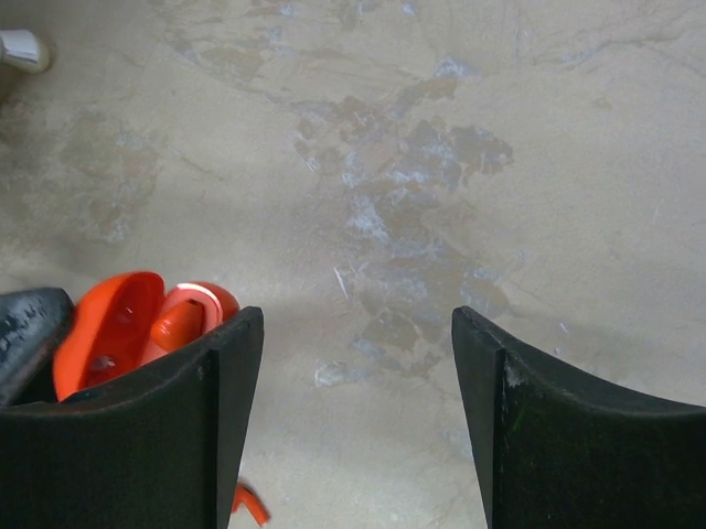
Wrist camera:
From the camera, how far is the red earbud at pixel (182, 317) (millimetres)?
approx. 124 millimetres
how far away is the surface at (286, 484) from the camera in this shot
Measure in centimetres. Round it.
approx. 25 centimetres
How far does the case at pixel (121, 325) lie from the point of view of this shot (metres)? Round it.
approx. 0.12 metres
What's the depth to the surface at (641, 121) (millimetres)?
approx. 236 millimetres
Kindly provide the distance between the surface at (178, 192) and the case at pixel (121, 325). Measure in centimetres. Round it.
approx. 17 centimetres
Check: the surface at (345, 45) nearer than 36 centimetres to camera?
yep
